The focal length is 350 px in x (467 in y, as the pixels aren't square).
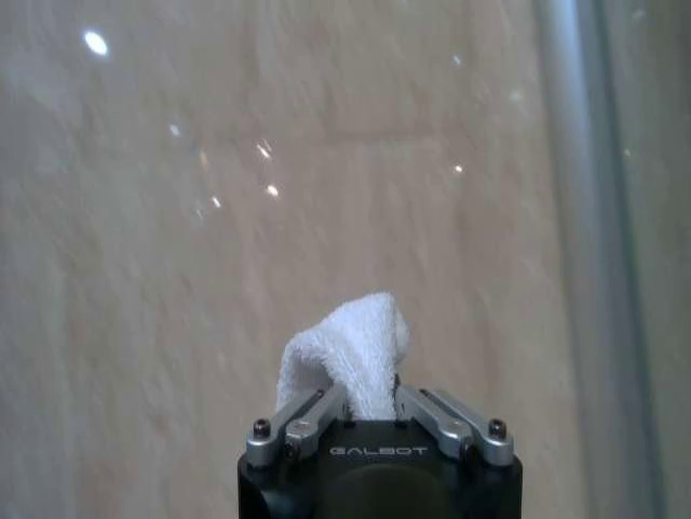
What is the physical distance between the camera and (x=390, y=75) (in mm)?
309

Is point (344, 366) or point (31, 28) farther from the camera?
point (31, 28)

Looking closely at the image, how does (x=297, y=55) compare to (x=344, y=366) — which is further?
(x=297, y=55)

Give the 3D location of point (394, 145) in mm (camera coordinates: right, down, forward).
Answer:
(39, -79, 304)

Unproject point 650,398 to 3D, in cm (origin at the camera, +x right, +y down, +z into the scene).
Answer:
(25.9, 8.6, 29.9)

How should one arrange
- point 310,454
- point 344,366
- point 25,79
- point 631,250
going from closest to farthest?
point 310,454, point 344,366, point 25,79, point 631,250

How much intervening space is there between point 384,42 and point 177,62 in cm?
17.9

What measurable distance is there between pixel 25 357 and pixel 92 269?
6.9cm

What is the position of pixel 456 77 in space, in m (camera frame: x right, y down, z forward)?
(0.095, -0.127, 0.313)

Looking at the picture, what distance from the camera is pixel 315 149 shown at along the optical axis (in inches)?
11.76

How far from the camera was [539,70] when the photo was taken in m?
0.319

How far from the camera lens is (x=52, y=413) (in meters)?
0.267

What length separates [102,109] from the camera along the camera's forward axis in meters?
0.286

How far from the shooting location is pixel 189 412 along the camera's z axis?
27.5 cm

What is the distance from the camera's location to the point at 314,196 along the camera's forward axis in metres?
0.296

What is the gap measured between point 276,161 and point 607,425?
0.322m

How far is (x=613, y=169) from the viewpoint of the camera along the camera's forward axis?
0.315 m

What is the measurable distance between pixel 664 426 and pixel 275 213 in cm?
36.2

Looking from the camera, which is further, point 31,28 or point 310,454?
point 31,28

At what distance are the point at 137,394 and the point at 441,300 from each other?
0.828ft

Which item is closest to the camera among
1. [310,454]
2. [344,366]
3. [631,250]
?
[310,454]

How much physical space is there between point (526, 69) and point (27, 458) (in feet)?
1.565

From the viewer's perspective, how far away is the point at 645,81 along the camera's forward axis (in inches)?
13.77
